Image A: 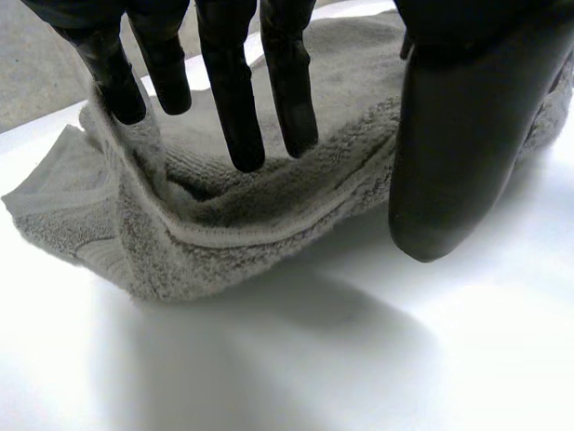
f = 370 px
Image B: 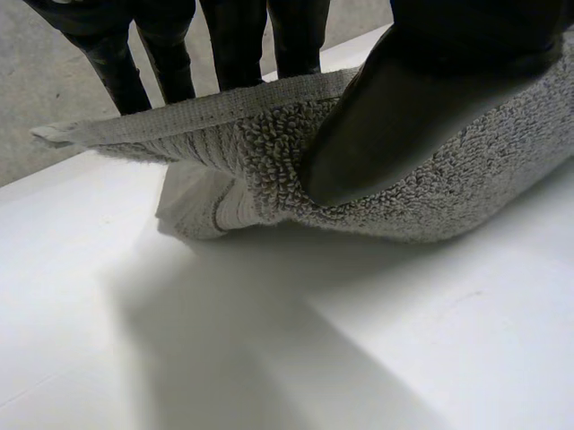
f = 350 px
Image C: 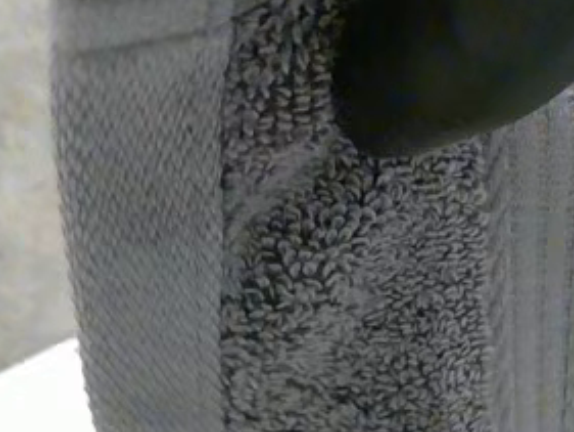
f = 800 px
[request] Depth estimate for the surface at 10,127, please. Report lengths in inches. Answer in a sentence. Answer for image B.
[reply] The distance between the lens and the surface at 10,127 is 23 inches.
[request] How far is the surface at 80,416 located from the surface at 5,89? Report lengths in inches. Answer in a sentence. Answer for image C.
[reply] From the surface at 80,416 to the surface at 5,89 it is 11 inches.
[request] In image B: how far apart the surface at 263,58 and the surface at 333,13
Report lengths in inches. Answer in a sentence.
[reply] The real-world distance between the surface at 263,58 and the surface at 333,13 is approximately 9 inches.
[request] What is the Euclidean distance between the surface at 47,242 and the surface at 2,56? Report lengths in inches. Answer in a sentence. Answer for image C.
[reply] The Euclidean distance from the surface at 47,242 to the surface at 2,56 measures 7 inches.
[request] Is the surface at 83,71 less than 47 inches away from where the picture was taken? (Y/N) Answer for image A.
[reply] Y.
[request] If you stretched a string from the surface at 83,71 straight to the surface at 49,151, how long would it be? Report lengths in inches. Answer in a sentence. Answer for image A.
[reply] The surface at 49,151 lies at a distance from the surface at 83,71 of about 11 inches.
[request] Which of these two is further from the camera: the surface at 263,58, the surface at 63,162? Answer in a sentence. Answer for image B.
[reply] Seen from the camera, of the surface at 263,58 and the surface at 63,162 the further one is the surface at 263,58.
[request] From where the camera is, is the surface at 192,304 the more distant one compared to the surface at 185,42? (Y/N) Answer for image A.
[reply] N.
